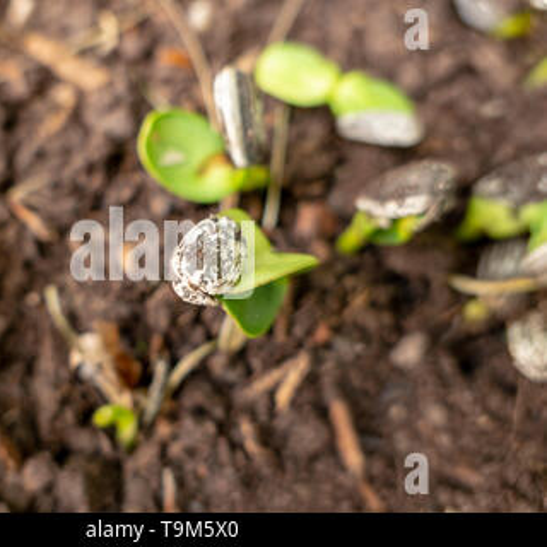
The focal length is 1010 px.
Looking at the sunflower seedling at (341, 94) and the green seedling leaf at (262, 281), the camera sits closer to the green seedling leaf.
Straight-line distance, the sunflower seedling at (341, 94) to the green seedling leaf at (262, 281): four centimetres.
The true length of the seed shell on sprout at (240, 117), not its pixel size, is one centimetre.
